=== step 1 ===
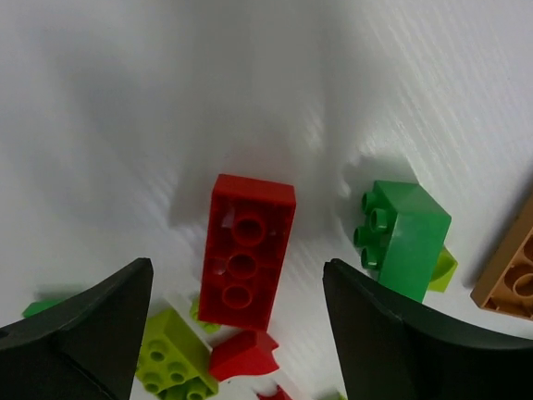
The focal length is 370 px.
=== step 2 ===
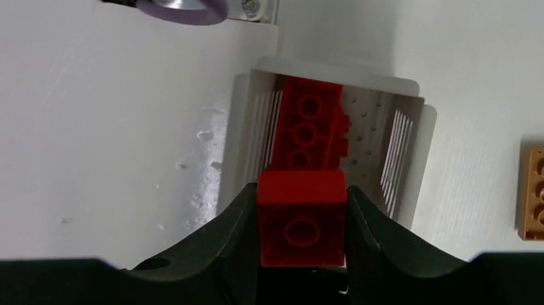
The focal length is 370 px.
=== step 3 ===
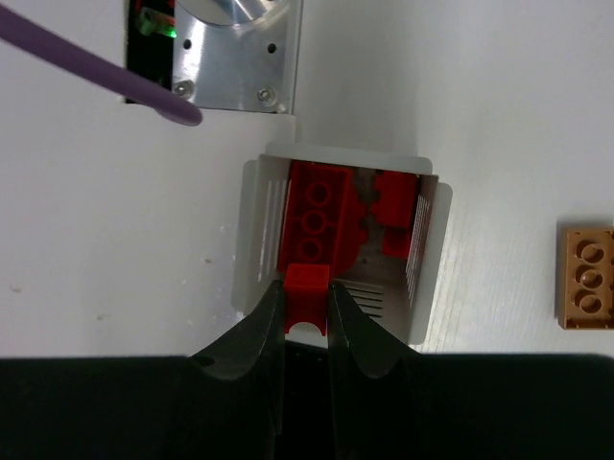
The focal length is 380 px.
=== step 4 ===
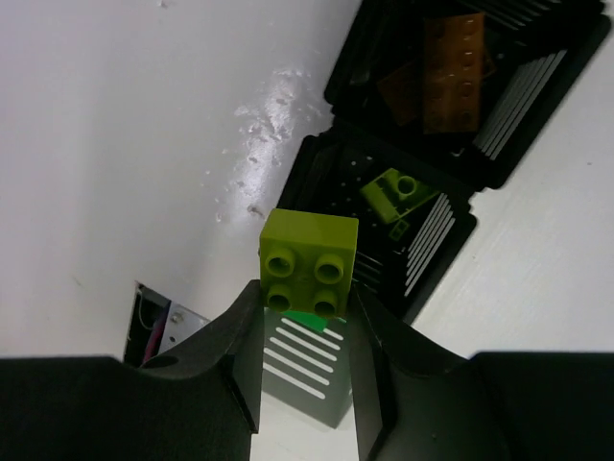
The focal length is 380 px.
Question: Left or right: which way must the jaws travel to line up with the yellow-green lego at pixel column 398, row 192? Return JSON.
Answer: {"value": "right"}

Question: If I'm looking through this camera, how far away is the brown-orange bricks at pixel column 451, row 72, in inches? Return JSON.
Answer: {"value_in": 8.4}

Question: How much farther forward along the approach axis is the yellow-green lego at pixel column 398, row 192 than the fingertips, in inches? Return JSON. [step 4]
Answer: {"value_in": 4.0}

